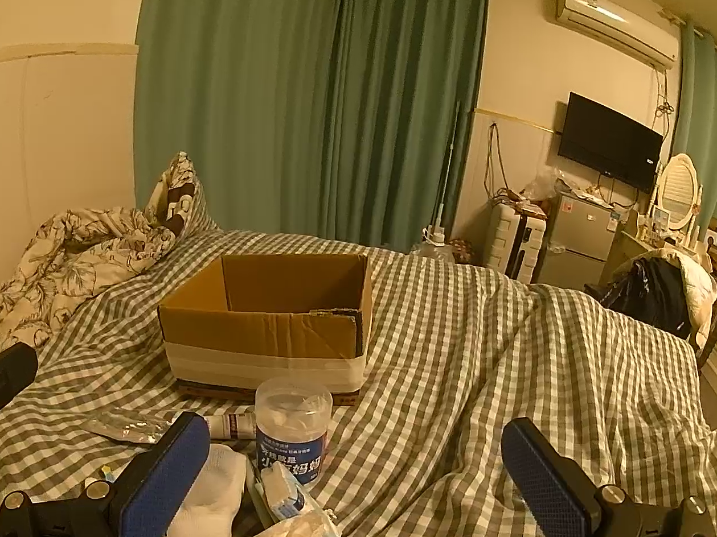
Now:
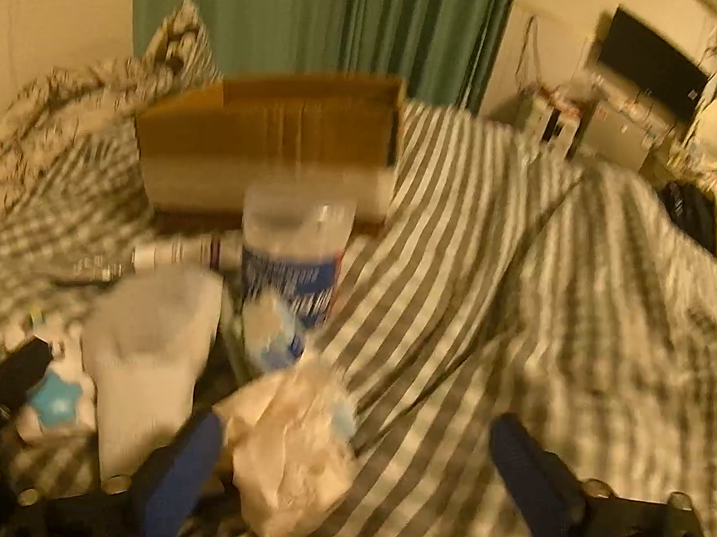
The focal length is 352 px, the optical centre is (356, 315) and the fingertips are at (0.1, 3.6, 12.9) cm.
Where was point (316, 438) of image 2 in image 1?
out of view
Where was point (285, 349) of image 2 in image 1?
[292, 504]
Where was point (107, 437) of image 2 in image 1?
out of view
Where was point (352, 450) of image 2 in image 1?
out of view
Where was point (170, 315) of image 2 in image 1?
[215, 481]
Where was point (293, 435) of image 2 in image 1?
out of view
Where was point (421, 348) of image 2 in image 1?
[389, 488]
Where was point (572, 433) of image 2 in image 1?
out of view
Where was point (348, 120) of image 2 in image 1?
[325, 325]
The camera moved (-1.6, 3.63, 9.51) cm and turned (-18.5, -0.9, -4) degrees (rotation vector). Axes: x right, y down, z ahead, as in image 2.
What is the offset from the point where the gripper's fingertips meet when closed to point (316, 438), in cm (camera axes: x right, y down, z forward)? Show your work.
Match in image 1: out of view, so can't triangulate
Depth by eye ≈ 12.1 cm
Right of the camera ≈ -1.5 cm
Down from the camera ≈ 4.5 cm
Offset = (right, down, depth) - fingertips = (-1.5, 4.5, 12.1) - (0.1, 3.6, 12.9) = (-1.6, 0.9, -0.8) cm
Between the fingers? yes
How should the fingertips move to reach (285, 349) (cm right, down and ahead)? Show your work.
Match in image 1: (292, 504)
Lens distortion: too large to triangulate
Depth by eye ≈ 14.1 cm
Right of the camera = (x - centre x) * depth / focal length = (285 - 356) * 14.1 / 352 = -2.8 cm
Down from the camera = (y - centre y) * depth / focal length = (349 - 315) * 14.1 / 352 = 1.4 cm
Offset = (right, down, depth) - fingertips = (-2.8, 1.4, 14.1) - (0.1, 3.6, 12.9) = (-2.9, -2.2, 1.2) cm
Between the fingers? no
